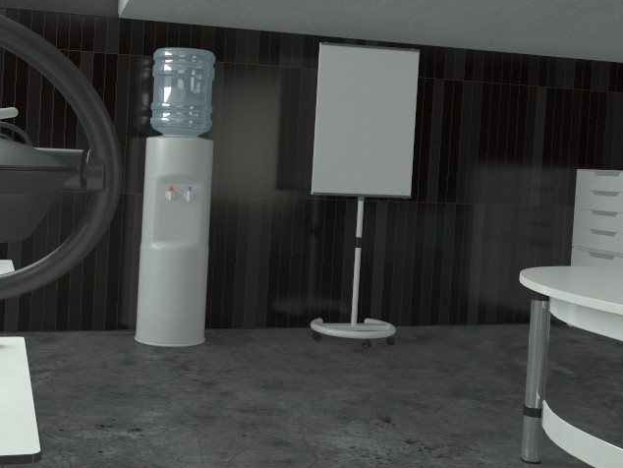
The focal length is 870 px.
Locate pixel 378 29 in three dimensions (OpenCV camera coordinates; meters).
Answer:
(0.44, -1.35, 5.73)

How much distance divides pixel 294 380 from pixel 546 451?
1379mm

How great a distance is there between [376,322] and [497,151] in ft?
5.19

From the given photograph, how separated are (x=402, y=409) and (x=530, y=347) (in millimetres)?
885

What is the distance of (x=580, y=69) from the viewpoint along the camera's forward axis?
6589mm

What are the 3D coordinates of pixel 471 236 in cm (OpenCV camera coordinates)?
(114, 1, 639)

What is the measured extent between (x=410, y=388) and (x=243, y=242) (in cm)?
169

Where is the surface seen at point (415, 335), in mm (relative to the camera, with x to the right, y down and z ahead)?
(690, 678, 5977)

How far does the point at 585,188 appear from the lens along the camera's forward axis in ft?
21.4

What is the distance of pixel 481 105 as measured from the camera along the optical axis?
631cm

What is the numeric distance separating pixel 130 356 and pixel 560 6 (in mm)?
3290

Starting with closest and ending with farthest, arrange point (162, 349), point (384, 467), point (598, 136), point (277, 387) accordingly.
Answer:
point (384, 467) < point (277, 387) < point (162, 349) < point (598, 136)

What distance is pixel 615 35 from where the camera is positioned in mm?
5992

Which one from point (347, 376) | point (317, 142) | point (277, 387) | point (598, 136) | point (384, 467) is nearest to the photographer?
point (384, 467)

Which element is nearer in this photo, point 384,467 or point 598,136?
point 384,467

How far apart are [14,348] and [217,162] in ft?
11.9

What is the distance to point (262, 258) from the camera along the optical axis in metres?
5.83

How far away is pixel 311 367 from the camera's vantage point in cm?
491

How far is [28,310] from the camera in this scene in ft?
17.4

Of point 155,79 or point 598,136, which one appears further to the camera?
point 598,136

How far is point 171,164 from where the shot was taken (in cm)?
507

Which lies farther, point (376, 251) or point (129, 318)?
point (376, 251)

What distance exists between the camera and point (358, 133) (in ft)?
18.2
